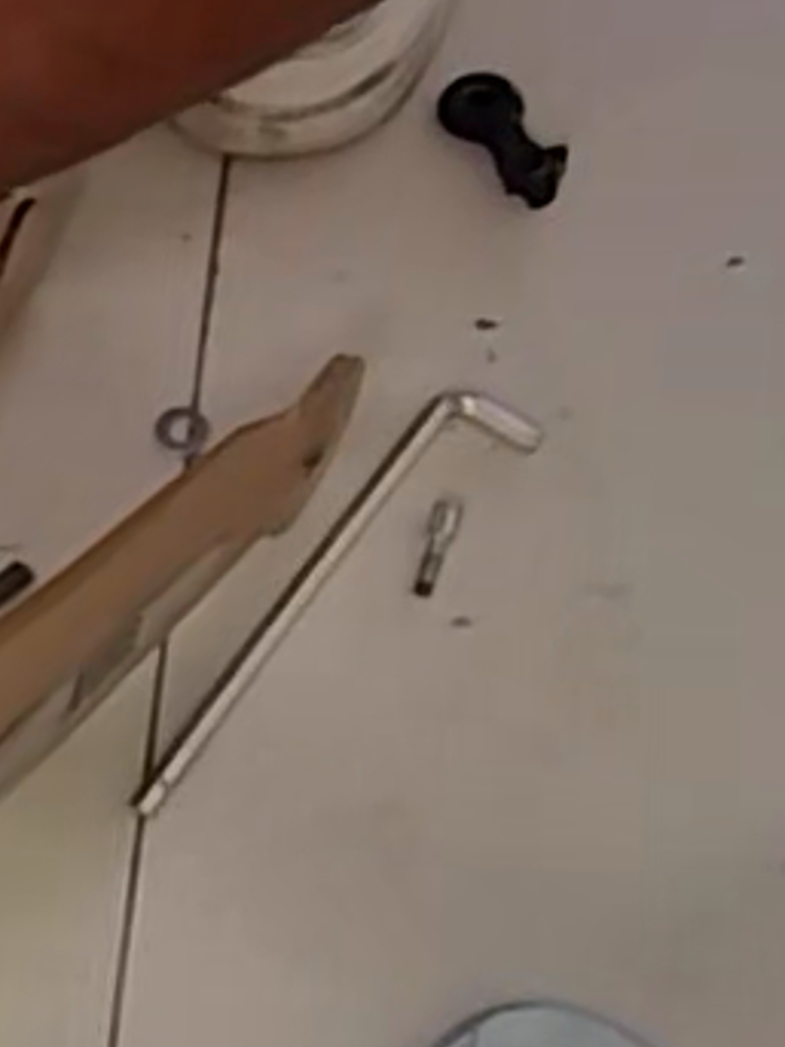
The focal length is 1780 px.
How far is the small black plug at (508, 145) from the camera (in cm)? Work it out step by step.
Edges: (448, 83), (557, 194)
True size ~ 4.2 cm
Size in pixels = sqrt((557 - 448)**2 + (194 - 83)**2) = 156 px
Depth = focal length * true size / size in pixels = 1780 * 4.2 / 156 = 47.9 cm
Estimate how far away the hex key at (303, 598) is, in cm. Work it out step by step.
Edges: (134, 804), (533, 421)
True size ~ 13.3 cm
Size in pixels = sqrt((533 - 134)**2 + (804 - 421)**2) = 553 px
Depth = focal length * true size / size in pixels = 1780 * 13.3 / 553 = 42.8 cm
